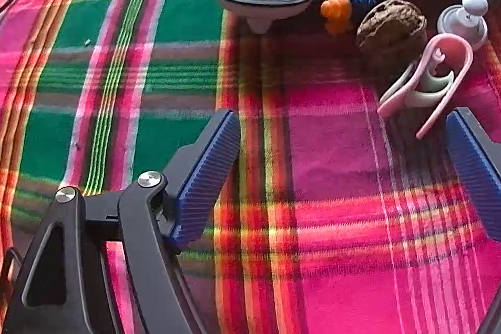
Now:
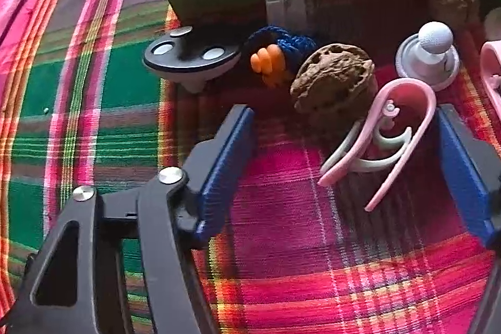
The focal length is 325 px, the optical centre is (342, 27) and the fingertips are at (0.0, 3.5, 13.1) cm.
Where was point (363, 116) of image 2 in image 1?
[416, 59]
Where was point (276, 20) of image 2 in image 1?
out of view
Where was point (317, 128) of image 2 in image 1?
[373, 69]
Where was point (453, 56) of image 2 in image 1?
[484, 26]
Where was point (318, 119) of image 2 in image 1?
[379, 58]
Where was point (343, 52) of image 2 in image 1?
[404, 5]
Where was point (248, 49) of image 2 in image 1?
out of view
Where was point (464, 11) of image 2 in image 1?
out of view
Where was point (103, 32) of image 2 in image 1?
out of view
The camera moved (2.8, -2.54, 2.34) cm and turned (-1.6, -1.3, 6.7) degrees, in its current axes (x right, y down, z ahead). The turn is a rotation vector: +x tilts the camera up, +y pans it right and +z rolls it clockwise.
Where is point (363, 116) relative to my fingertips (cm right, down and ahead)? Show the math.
Match in image 1: (416, 59)
Lens distortion: small
Without the rotation = (416, 59) rotated by (1.6, 1.3, -6.7) degrees = (426, 41)
Shift in y = 41 − 116 = -75 px
Pixels from centre = 41 − 27 = 14 px
Depth = (focal length × move down − pixels from centre × move ahead) ÷ shift = (325 × (-2.54) − 14 × 2.34) ÷ (-75) = (-825.5 − 32.76) ÷ (-75) = -858.26 ÷ (-75) = 11.4 cm
Right of the camera = (x − centre x) × depth ÷ focal length = (363 − 342) × 11.4 ÷ 325 = 0.7 cm
Down from the camera = (y − centre y) × depth ÷ focal length = (116 − 27) × 11.4 ÷ 325 = 3.1 cm
Offset = (right, down, depth) − fingertips = (0.7, 3.1, 11.4) − (0.0, 3.5, 13.1) = (0.7, -0.4, -1.7) cm
Between the fingers? yes
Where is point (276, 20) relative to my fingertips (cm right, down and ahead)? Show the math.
Match in image 1: out of view, so can't triangulate
Depth ≈ 13.0 cm
Right of the camera = (x − centre x) × depth ÷ focal length = (276 − 342) × 13.0 ÷ 325 = -2.6 cm
Down from the camera = (y − centre y) × depth ÷ focal length = (20 − 27) × 13.0 ÷ 325 = -0.3 cm
Offset = (right, down, depth) − fingertips = (-2.6, -0.3, 13.0) − (0.0, 3.5, 13.1) = (-2.6, -3.8, -0.1) cm
Between the fingers? no
